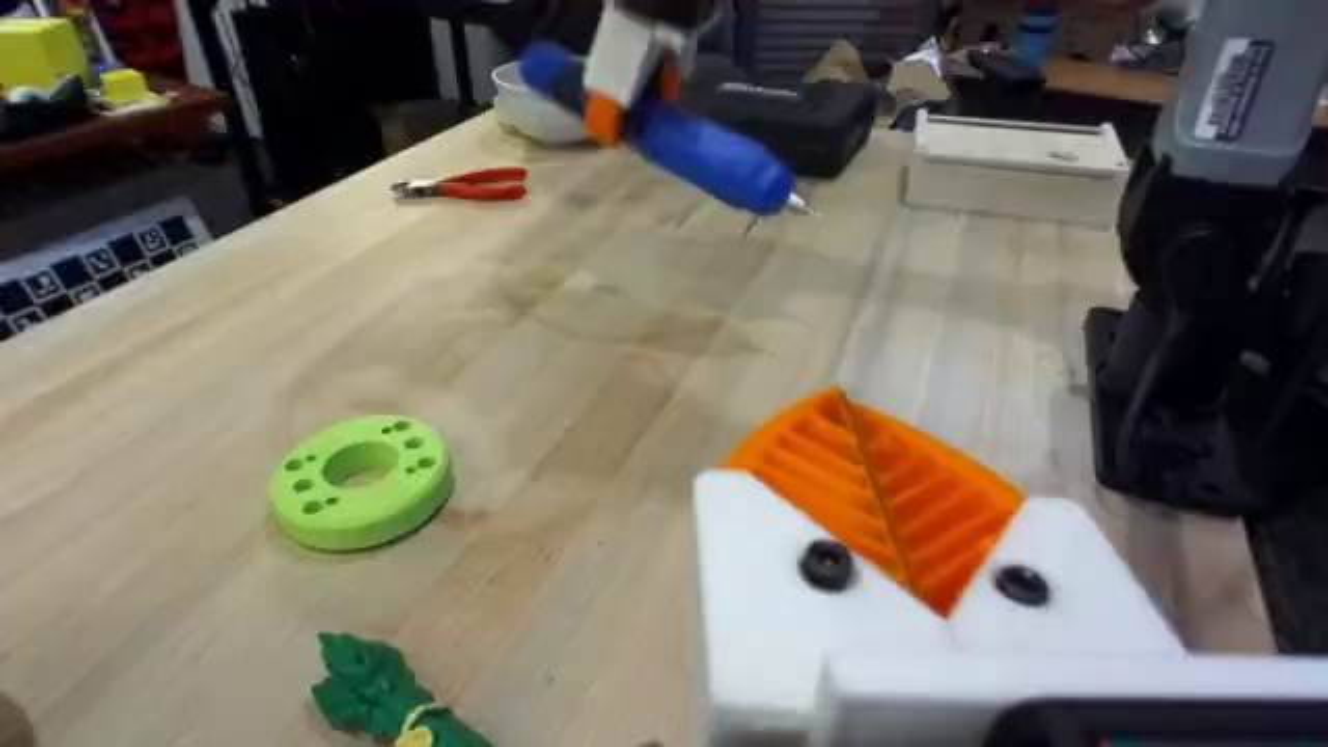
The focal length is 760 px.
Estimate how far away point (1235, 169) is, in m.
0.35
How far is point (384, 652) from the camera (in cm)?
30.7
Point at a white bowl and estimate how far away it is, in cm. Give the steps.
Pixel: (546, 127)
Edge pixels: (492, 75), (566, 144)
Size in the image = sqrt((566 - 492)^2 + (144 - 75)^2) = 101 px
Actual size ≈ 11.0 cm
Depth = focal length * actual size / size in the image = 760 * 11.0 / 101 = 82.8 cm
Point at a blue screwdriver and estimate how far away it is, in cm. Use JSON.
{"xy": [685, 144], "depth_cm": 47.8}
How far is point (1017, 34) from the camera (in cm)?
165.3
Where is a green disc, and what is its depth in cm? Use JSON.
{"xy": [362, 480], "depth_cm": 40.9}
